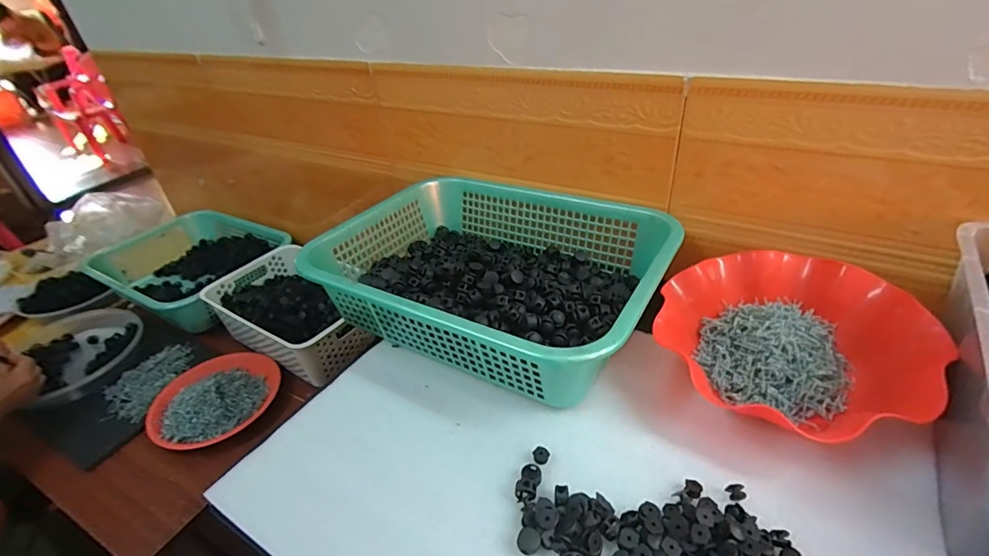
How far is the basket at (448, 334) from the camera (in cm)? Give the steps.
Opposite edges: (332, 228), (627, 341)
Real span ≈ 37.9 cm
Span in the image = √((627 − 332)² + (341 − 228)²) = 316 px
Focal length ≈ 470 px
Distance from the camera = focal length × real span / span in the image = 470 × 37.9 / 316 = 56.4 cm
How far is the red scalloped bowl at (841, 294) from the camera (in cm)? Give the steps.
Opposite edges: (661, 292), (948, 394)
Real span ≈ 29.7 cm
Span in the image = √((948 − 661)² + (394 − 292)²) = 305 px
Distance from the camera = focal length × real span / span in the image = 470 × 29.7 / 305 = 45.8 cm
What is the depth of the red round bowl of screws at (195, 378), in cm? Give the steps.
Opposite edges: (146, 436), (279, 365)
Real span ≈ 24.3 cm
Span in the image = √((279 − 146)² + (436 − 365)²) = 151 px
Distance from the camera = focal length × real span / span in the image = 470 × 24.3 / 151 = 75.6 cm
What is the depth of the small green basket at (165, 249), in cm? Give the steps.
Opposite edges: (81, 267), (292, 238)
Real span ≈ 47.8 cm
Span in the image = √((292 − 81)² + (267 − 238)²) = 213 px
Distance from the camera = focal length × real span / span in the image = 470 × 47.8 / 213 = 105.5 cm
